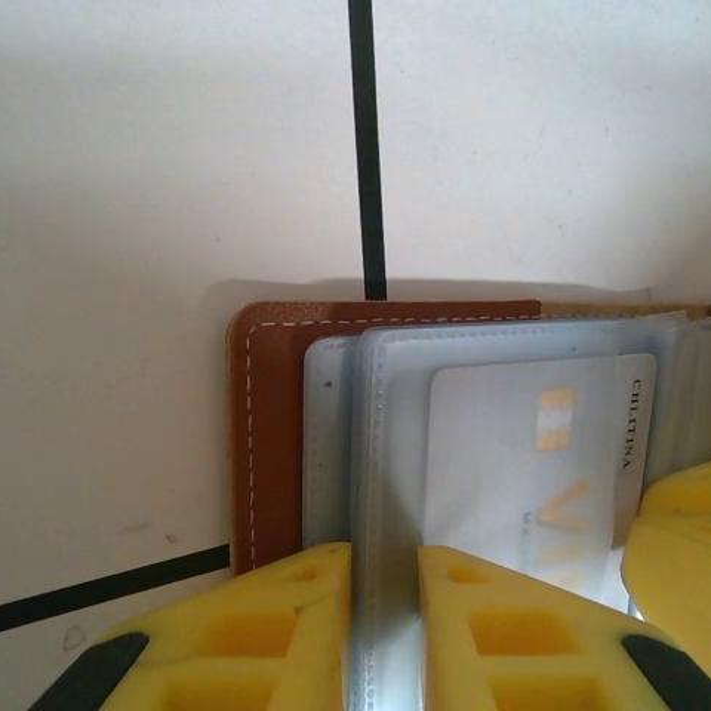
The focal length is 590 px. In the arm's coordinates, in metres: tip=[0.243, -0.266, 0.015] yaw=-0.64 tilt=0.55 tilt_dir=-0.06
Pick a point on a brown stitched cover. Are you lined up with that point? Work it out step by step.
Brown stitched cover: at (273, 334)
Where the gripper would land: (382, 572)
Gap right in the picture: about -0.016 m
Gap up in the picture: about 0.039 m
Picture right, in the arm's axes = (cos(yaw), sin(yaw)) = (cos(-0.64), sin(-0.64)) = (0.802, -0.597)
Picture up, in the arm's axes = (-sin(yaw), cos(yaw)) = (0.597, 0.802)
Move = gap right * picture right + gap up * picture up = -0.016 * (0.802, -0.597) + 0.039 * (0.597, 0.802) = (0.010, 0.041) m
New position = tip + move = (0.243, -0.266) + (0.010, 0.041) = (0.253, -0.225) m
Distance to move = sqrt(0.010^2 + 0.041^2) = 0.042 m
Lined up (within 0.02 m)? 0.042 >= 0.02, so no
